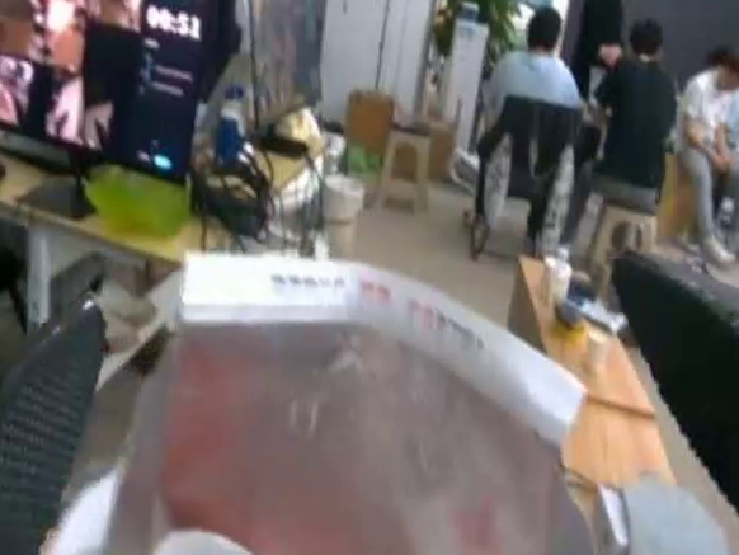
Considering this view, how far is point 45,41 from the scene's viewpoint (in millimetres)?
1245

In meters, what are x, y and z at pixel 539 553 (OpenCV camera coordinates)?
(0.082, 0.101, 0.317)

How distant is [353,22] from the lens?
194.80 inches

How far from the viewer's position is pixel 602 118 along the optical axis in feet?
11.552

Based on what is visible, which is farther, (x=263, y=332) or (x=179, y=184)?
(x=179, y=184)

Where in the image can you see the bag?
(368, 446)

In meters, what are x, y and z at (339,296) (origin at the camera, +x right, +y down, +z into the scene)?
(-0.018, 0.008, 0.348)

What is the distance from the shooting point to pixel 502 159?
3.498 meters

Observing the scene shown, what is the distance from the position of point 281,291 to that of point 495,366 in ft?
0.389

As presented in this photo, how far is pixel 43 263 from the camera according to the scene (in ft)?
4.196

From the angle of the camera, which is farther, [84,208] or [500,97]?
[500,97]

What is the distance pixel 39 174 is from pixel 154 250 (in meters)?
0.393

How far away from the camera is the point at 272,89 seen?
6.014 ft

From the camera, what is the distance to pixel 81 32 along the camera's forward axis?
123.7cm

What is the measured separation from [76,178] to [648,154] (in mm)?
3009

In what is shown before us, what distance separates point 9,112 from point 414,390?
1271mm

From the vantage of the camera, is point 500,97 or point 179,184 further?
point 500,97

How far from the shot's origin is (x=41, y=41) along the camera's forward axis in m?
1.246
